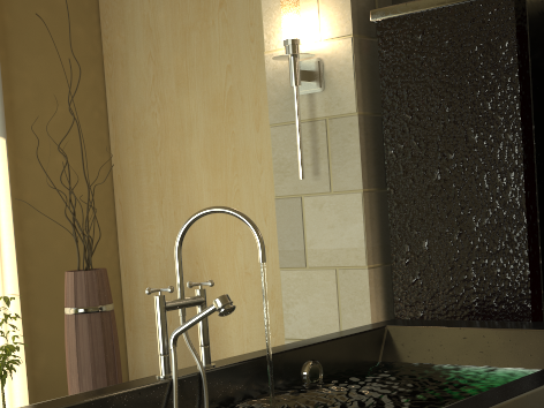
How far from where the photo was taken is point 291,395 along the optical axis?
117 inches

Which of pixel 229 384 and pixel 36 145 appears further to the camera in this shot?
pixel 36 145

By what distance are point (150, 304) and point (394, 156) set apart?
1.92m

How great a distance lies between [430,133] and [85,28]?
91.3 inches

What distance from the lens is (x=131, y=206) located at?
5.48 m

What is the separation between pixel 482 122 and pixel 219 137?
162 cm

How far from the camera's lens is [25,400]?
16.4ft

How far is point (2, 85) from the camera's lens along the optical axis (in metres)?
5.06

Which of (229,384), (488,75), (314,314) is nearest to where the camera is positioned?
(229,384)

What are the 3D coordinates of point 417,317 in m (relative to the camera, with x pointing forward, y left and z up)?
(4.01, -0.57, -0.45)

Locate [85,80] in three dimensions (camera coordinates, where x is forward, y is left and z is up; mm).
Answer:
(5467, 989, 655)

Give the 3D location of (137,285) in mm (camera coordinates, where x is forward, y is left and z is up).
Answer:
(5478, 724, -438)

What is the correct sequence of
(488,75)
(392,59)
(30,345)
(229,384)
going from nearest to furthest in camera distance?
(229,384) → (488,75) → (392,59) → (30,345)

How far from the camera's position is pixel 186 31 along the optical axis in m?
5.16

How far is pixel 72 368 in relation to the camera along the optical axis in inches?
174

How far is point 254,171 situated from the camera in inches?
194

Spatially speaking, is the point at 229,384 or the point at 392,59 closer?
the point at 229,384

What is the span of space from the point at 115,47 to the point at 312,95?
1.63 m

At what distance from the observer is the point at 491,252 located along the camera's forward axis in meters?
3.80

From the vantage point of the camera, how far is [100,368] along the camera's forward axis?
439 centimetres

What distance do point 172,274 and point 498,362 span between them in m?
2.42

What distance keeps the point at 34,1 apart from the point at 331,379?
9.58 feet

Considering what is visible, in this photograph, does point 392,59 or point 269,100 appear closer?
point 392,59
